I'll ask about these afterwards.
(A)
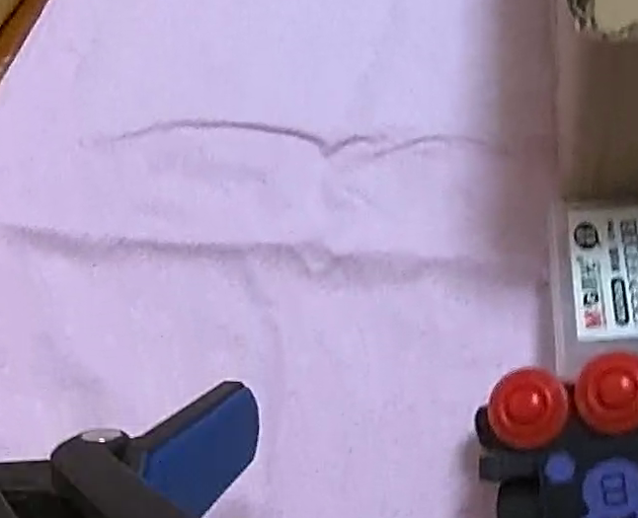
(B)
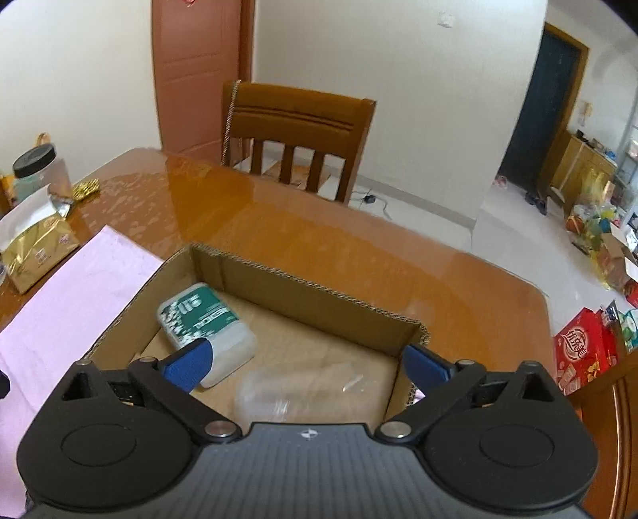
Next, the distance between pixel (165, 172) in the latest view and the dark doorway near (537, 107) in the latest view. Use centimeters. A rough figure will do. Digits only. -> 378
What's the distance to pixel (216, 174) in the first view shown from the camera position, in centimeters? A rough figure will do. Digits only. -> 25
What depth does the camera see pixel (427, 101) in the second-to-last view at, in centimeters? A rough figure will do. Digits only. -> 25
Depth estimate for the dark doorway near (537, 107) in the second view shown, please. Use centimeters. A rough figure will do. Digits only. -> 221
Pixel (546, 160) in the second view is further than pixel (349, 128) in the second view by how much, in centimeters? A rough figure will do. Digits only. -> 184
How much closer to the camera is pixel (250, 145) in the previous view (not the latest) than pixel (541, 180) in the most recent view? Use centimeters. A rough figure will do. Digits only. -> 233
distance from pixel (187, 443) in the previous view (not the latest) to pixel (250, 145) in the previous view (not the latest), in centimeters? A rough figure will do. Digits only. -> 15
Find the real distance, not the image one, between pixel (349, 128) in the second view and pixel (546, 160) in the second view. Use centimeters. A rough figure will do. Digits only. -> 343
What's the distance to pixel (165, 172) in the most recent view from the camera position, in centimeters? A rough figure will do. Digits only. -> 52
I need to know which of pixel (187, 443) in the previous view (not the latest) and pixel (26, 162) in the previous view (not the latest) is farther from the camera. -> pixel (26, 162) in the previous view (not the latest)
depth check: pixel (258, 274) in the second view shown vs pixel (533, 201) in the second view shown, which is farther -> pixel (533, 201) in the second view shown
